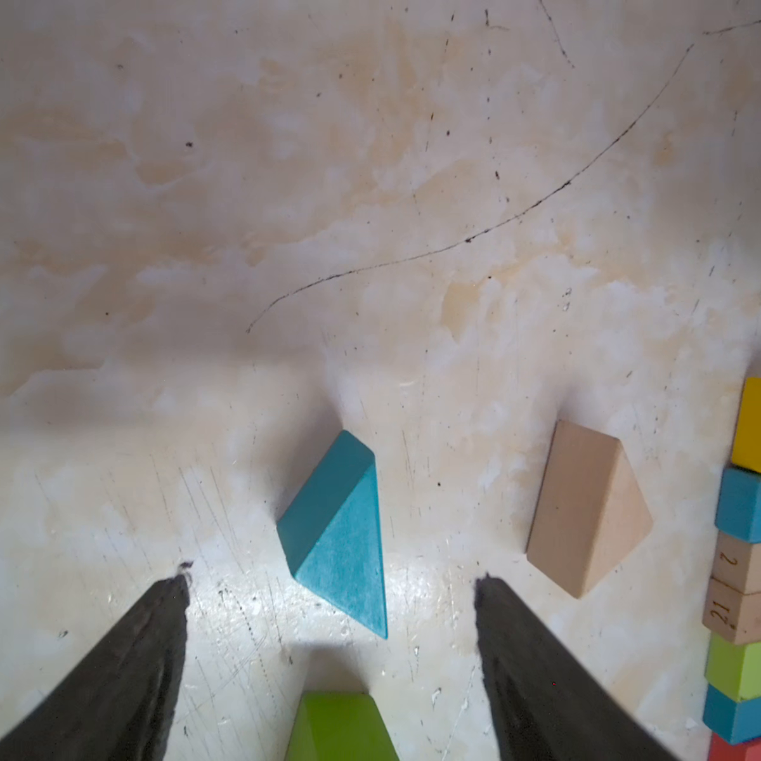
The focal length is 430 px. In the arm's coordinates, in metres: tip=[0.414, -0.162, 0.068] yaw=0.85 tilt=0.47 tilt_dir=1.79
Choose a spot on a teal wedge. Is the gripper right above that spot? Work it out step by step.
Teal wedge: pixel (334, 534)
Spot straight below the gripper: (285, 524)
Error right in the picture ≈ 0.011 m
Error up in the picture ≈ 0.002 m
Picture right, in the arm's axes = (cos(yaw), sin(yaw)) = (cos(0.85), sin(0.85)) = (0.660, 0.751)
Picture up, in the arm's axes = (-sin(yaw), cos(yaw)) = (-0.751, 0.660)
Move = error right × picture right + error up × picture up = 0.011 × (0.660, 0.751) + 0.002 × (-0.751, 0.660) = (0.006, 0.010) m
New position = tip + move = (0.414, -0.162) + (0.006, 0.010) = (0.420, -0.152) m
Distance to move = √(0.006² + 0.010²) = 0.012 m
Lined up (within 0.02 m)? 0.012 < 0.02, so yes
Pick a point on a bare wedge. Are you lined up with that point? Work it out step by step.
Bare wedge: pixel (586, 507)
Spot straight below the gripper: (285, 524)
Error right in the picture ≈ 0.113 m
Error up in the picture ≈ -0.006 m, ignoring height (the point only appears above the landing spot because of the viewpoint)
Picture right, in the arm's axes = (cos(yaw), sin(yaw)) = (cos(0.85), sin(0.85)) = (0.660, 0.751)
Picture up, in the arm's axes = (-sin(yaw), cos(yaw)) = (-0.751, 0.660)
Move = error right × picture right + error up × picture up = 0.113 × (0.660, 0.751) + (-0.006) × (-0.751, 0.660) = (0.079, 0.081) m
New position = tip + move = (0.414, -0.162) + (0.079, 0.081) = (0.493, -0.081) m
Distance to move = √(0.079² + 0.081²) = 0.113 m
Lined up (within 0.02 m)? 0.113 ≥ 0.02, so no
